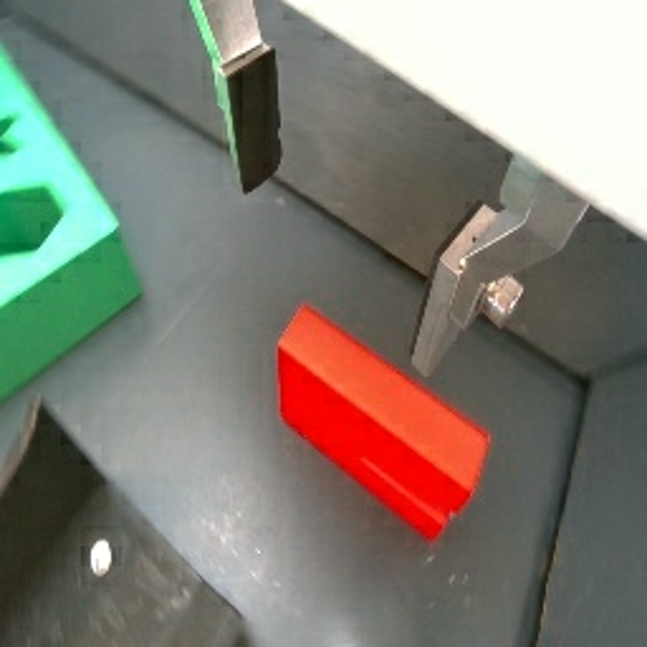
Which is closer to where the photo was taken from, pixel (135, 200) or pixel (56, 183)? Pixel (56, 183)
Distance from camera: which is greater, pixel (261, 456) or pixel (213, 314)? Pixel (213, 314)
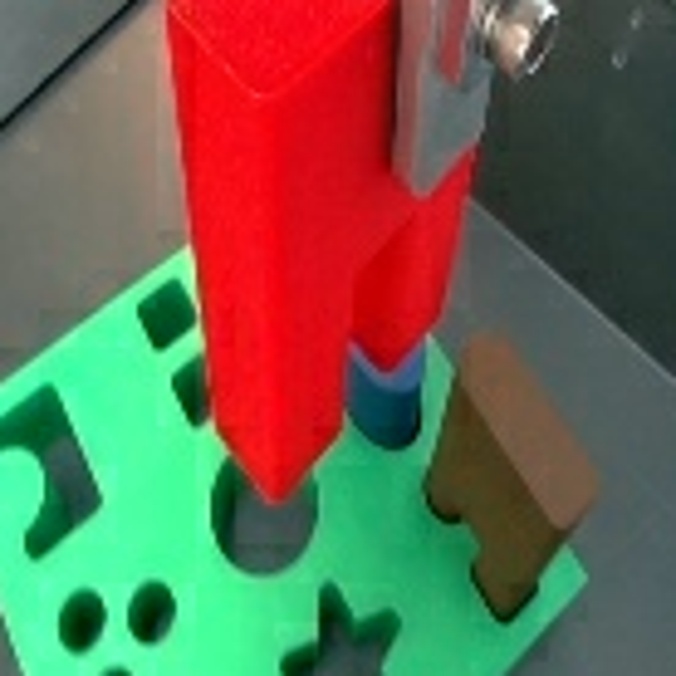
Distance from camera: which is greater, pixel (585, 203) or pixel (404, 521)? Pixel (585, 203)
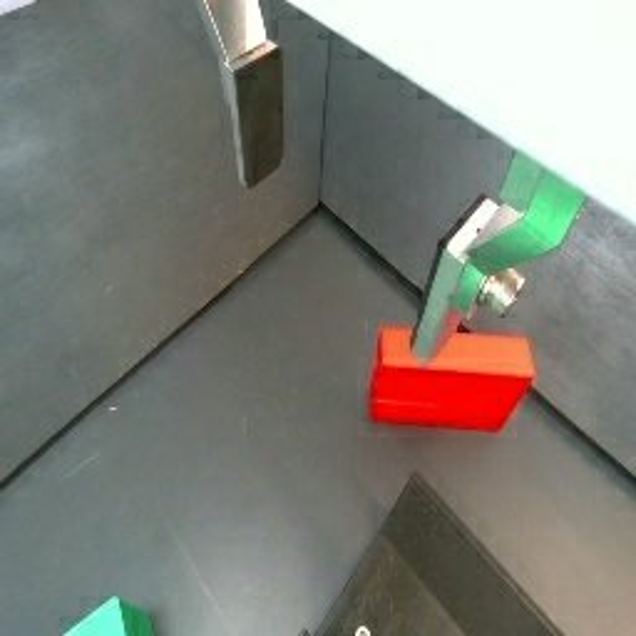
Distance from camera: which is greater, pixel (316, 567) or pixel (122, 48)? Pixel (122, 48)
